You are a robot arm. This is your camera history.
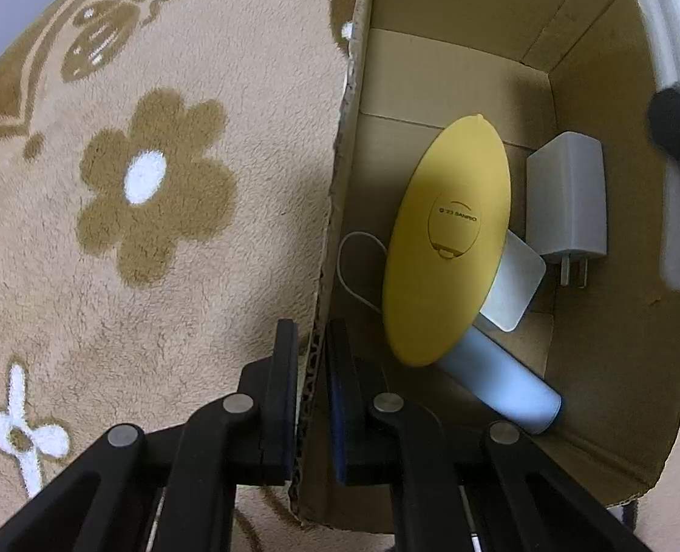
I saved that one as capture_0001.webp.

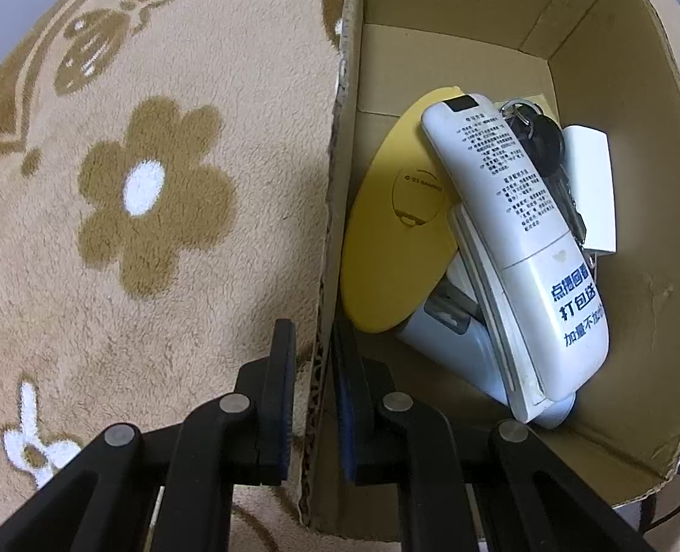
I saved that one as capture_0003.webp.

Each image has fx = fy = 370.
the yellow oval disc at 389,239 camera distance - 16.0 centimetres
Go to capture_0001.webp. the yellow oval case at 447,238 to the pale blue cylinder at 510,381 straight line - 7.6 centimetres
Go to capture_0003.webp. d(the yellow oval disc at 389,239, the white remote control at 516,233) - 5.4 centimetres
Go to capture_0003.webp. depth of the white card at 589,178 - 14.4 centimetres
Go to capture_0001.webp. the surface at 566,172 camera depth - 15.4 centimetres
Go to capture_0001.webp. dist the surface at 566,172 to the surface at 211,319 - 19.3 centimetres
